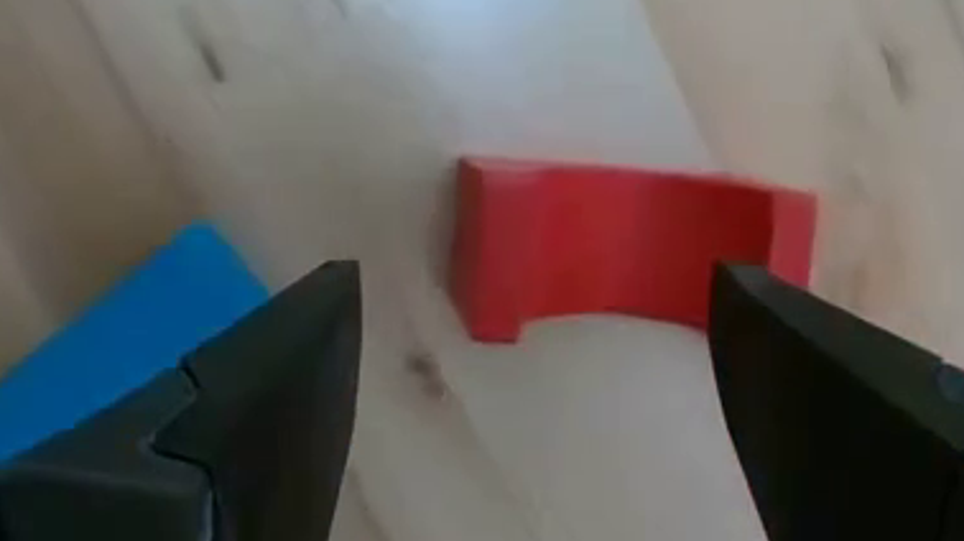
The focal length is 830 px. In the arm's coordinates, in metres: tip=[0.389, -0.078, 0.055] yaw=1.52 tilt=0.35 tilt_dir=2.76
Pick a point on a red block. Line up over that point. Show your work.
Red block: pixel (628, 248)
Spot straight below the gripper: (494, 262)
Offset right in the image ≈ 0.029 m
Offset up in the image ≈ -0.002 m
Image right, in the arm's axes = (cos(yaw), sin(yaw)) = (cos(1.52), sin(1.52)) = (0.051, 0.999)
Image up, in the arm's axes = (-sin(yaw), cos(yaw)) = (-0.999, 0.051)
Move = offset right * image right + offset up * image up = 0.029 * (0.051, 0.999) + (-0.002) * (-0.999, 0.051) = (0.003, 0.029) m
Target = tip + move = (0.389, -0.078) + (0.003, 0.029) = (0.392, -0.049) m
Length of the move = sqrt(0.003^2 + 0.029^2) = 0.029 m
Lined up before moving (within 0.02 m)? 0.029 >= 0.02, so no
